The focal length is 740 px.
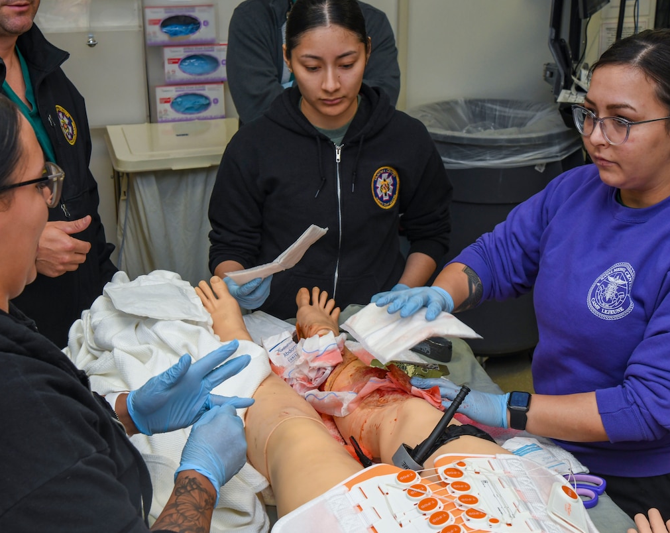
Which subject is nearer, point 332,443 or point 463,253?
point 332,443

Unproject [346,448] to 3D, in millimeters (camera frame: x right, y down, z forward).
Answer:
(26, 398, 1603)

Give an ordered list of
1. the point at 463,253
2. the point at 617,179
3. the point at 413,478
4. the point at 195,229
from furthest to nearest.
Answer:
the point at 195,229 > the point at 463,253 > the point at 617,179 > the point at 413,478

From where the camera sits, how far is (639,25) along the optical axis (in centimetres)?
375

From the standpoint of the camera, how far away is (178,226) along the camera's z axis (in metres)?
3.32

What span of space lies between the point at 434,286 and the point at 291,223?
58 cm

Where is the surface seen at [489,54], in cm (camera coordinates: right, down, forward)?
(80, -110, 391)

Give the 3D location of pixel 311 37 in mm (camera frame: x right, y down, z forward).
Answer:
(-65, -630, 2059)

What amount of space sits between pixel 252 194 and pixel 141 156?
1013 mm

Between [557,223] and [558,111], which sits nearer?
[557,223]

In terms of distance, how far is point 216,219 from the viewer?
2.25 meters

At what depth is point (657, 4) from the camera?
373cm

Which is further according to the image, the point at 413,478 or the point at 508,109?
the point at 508,109

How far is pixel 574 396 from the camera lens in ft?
4.85

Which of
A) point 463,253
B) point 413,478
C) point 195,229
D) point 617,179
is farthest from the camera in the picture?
point 195,229

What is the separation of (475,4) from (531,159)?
117 cm

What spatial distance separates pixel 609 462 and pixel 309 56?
1.30 m

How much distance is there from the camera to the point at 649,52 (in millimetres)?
1445

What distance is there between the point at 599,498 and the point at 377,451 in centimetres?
47

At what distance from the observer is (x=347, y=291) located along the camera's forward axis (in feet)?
7.46

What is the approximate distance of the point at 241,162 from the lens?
2.20 m

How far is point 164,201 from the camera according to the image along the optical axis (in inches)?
128

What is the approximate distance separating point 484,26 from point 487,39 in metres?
0.06
